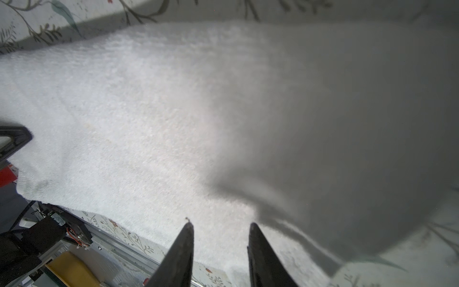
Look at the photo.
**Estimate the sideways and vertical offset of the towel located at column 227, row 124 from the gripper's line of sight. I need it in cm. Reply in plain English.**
That's 0.4 centimeters to the right and 5.3 centimeters up.

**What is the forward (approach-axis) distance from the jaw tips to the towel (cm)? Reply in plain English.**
2.5 centimeters from the fingertips.

